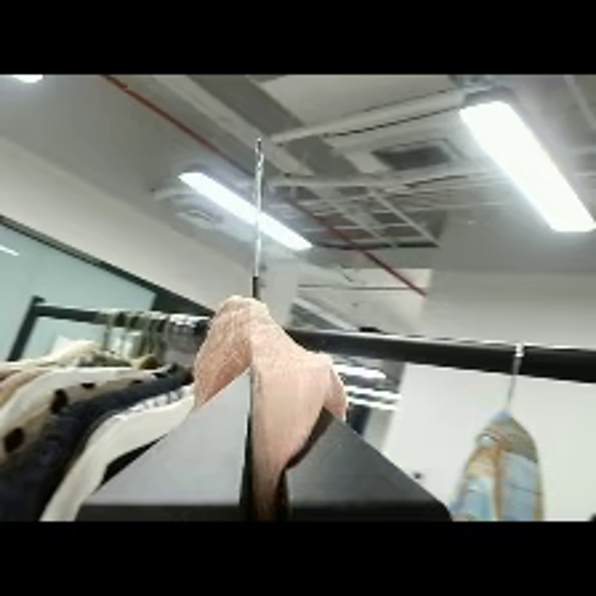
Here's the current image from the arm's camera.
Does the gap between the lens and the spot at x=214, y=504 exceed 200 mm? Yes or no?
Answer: no
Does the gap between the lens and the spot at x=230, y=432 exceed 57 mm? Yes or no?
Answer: yes
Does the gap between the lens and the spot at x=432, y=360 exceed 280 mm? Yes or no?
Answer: yes
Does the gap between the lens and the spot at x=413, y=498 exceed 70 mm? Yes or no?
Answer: yes
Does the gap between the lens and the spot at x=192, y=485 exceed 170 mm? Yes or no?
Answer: no
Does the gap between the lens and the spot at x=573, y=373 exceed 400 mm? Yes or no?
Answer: yes
